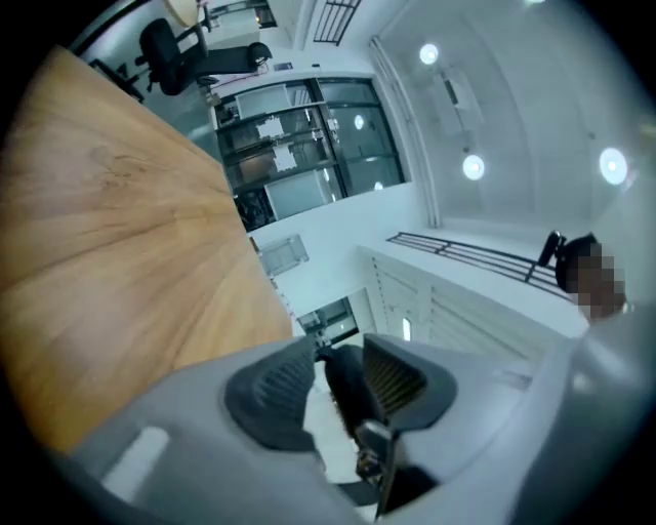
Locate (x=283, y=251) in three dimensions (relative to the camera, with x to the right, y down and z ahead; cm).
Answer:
(-107.5, -16.5, 312.8)

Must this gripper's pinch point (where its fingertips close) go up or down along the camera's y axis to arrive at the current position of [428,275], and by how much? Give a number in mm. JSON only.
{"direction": "down", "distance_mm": 149}

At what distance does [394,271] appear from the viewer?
3066mm

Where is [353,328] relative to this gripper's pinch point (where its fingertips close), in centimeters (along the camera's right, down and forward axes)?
(55.9, 210.0, 443.6)

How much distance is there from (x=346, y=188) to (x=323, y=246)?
1.536 metres

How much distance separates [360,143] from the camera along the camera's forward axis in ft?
10.909

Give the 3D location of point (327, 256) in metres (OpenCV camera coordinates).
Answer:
(-0.166, -0.062, 3.471)

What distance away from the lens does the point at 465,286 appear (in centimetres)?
131.9

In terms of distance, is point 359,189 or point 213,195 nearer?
point 213,195

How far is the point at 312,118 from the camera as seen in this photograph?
9.413 feet

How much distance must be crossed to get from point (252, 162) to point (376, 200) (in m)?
2.986

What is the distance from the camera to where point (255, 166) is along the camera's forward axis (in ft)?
9.494

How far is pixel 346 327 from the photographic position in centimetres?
447.0

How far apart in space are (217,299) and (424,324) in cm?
295.7

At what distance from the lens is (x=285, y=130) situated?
282.3 centimetres

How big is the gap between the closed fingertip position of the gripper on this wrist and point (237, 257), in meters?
0.576

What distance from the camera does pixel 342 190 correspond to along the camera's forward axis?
355.1 centimetres

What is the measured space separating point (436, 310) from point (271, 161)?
436.5cm

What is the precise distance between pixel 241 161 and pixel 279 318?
3667 millimetres

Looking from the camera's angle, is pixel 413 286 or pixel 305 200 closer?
pixel 413 286

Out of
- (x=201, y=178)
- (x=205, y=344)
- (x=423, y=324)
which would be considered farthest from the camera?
(x=423, y=324)

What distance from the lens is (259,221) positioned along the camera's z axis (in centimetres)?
288.0

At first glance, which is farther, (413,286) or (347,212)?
(347,212)

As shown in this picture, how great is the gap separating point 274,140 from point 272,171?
2.415ft

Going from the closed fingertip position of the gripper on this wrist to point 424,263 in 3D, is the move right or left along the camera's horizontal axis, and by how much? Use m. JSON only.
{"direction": "right", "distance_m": 1.257}

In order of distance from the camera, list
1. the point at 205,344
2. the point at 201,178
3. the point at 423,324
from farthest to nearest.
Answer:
the point at 423,324 > the point at 201,178 > the point at 205,344

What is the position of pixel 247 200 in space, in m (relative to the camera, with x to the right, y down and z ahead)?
(-1.725, -1.171, 2.704)
